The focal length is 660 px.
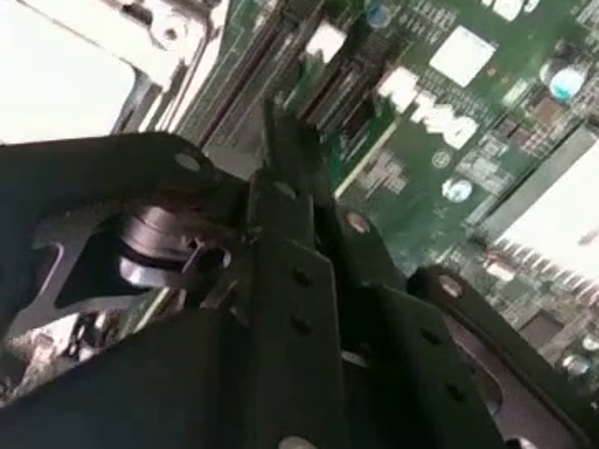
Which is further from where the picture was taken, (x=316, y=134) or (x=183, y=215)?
(x=316, y=134)

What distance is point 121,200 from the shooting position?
4.03 inches

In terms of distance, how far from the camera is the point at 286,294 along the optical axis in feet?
0.301

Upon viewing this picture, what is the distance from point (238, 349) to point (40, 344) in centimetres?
18.3

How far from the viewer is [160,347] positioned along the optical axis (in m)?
0.082

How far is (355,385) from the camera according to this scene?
9.4cm

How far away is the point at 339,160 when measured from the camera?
0.568 feet

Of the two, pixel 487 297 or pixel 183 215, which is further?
pixel 487 297

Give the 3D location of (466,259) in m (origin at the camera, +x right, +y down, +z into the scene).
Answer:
(0.054, 0.011, 0.221)

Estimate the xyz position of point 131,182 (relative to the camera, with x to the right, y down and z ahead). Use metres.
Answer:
(-0.027, -0.007, 0.104)

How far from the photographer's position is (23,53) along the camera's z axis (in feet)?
0.563

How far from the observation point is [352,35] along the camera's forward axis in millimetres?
173

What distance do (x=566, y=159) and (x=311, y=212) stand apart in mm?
97

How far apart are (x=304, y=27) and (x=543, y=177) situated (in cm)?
8.3

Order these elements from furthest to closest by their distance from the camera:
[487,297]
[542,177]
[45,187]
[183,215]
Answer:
[487,297]
[542,177]
[183,215]
[45,187]

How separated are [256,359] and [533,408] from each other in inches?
2.14

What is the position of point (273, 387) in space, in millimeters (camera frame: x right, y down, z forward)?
(-3, 18, 74)

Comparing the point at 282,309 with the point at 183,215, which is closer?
the point at 282,309

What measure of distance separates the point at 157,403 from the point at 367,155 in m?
0.100

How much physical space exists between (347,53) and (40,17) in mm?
83

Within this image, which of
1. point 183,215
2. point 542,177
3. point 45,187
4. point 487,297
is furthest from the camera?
point 487,297

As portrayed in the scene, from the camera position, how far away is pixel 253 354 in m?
0.078

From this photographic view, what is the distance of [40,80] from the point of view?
0.176 metres
